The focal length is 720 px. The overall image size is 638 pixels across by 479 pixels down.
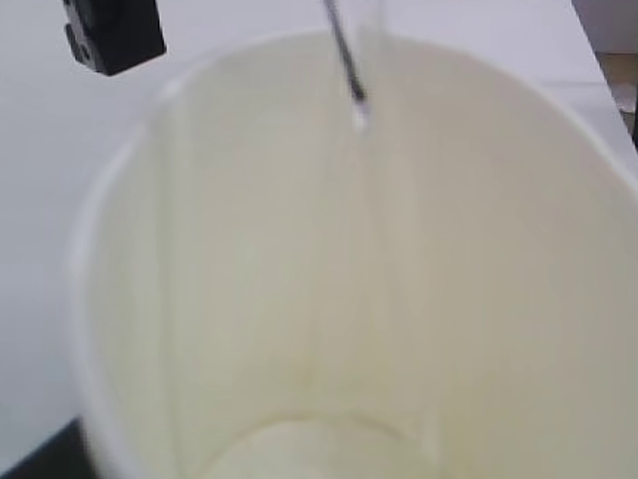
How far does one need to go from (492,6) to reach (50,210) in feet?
1.090

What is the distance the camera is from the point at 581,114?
0.380 meters

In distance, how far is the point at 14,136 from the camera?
0.368 m

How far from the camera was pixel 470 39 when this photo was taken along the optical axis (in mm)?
457

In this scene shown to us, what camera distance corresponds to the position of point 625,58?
1943 millimetres

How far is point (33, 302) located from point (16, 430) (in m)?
0.059

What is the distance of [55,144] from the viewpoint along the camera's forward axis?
363 millimetres

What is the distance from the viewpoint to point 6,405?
23.7 centimetres

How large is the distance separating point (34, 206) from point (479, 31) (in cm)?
29.5

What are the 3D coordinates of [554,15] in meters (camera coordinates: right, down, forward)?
(0.159, -0.151, 0.485)

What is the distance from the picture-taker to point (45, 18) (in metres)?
0.488

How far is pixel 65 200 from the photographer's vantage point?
326 mm

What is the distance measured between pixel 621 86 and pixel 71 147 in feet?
5.747

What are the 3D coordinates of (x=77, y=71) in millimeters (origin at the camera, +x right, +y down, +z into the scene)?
(-141, -98, 425)

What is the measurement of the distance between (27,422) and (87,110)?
20.4 cm

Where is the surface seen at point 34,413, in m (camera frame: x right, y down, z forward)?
(-0.090, 0.055, 0.235)

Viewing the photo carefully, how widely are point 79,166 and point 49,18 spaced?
19.1cm

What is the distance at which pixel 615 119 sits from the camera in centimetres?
37.9
